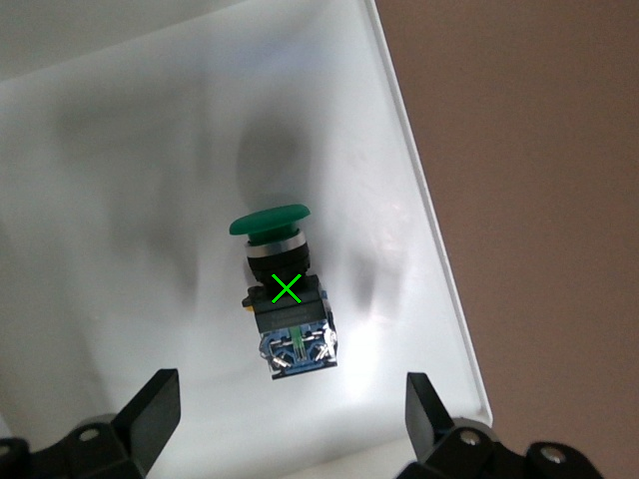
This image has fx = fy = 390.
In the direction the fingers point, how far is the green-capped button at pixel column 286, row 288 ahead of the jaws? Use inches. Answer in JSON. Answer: {"estimate_in": 1.0}
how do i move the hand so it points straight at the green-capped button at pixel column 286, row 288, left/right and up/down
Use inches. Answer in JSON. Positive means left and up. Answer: {"left_in": 0.2, "up_in": 1.3}
